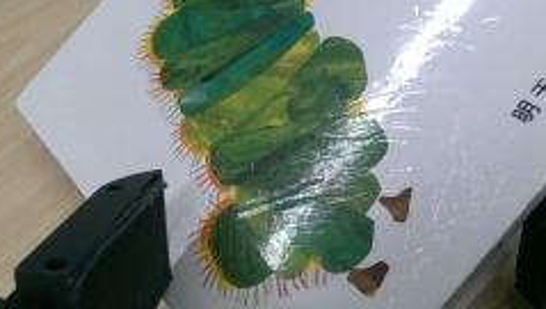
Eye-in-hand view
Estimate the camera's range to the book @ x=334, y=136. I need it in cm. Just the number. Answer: 9
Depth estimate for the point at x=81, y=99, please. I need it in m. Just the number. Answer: 0.13
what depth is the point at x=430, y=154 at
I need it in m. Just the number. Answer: 0.08
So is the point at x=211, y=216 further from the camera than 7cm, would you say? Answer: Yes.
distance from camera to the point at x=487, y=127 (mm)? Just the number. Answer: 81
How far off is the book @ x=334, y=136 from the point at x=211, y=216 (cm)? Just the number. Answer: 3
